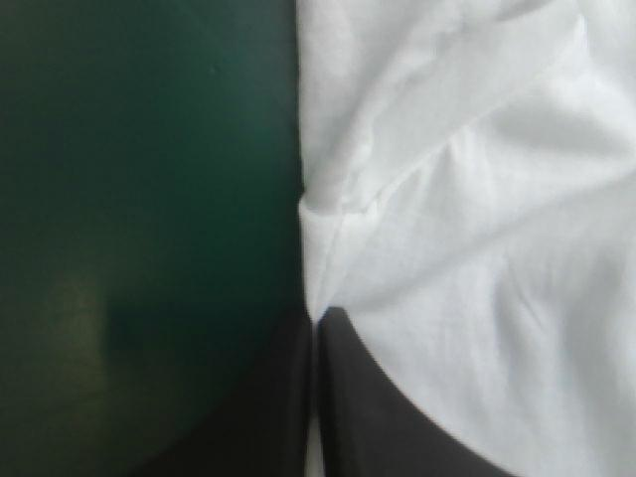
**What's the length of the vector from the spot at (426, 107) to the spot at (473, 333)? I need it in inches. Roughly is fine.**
2 inches

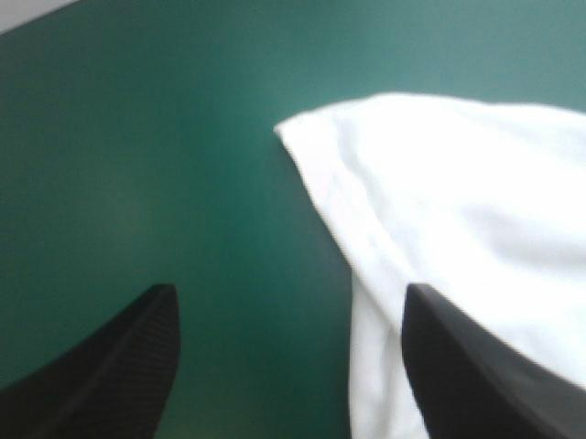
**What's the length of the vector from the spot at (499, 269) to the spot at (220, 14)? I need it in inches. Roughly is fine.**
8 inches

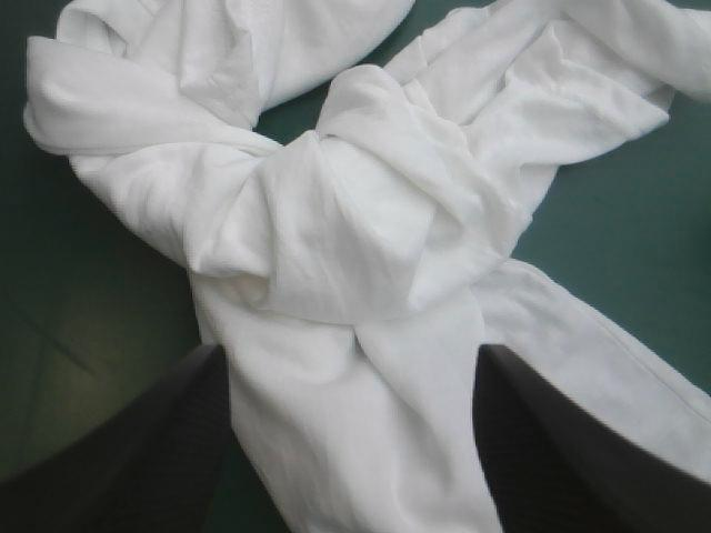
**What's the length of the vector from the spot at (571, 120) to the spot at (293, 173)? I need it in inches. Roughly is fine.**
6 inches

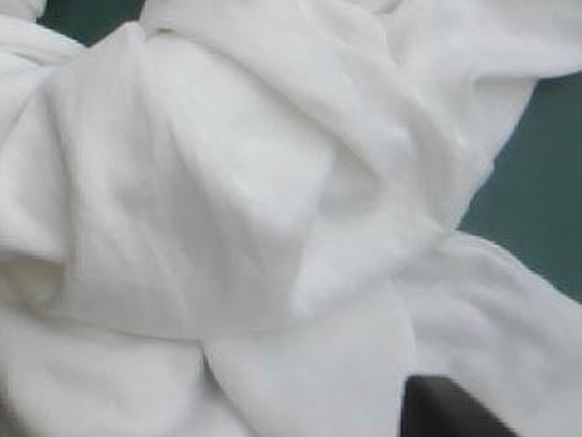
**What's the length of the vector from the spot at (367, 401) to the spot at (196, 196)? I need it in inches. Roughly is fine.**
3 inches

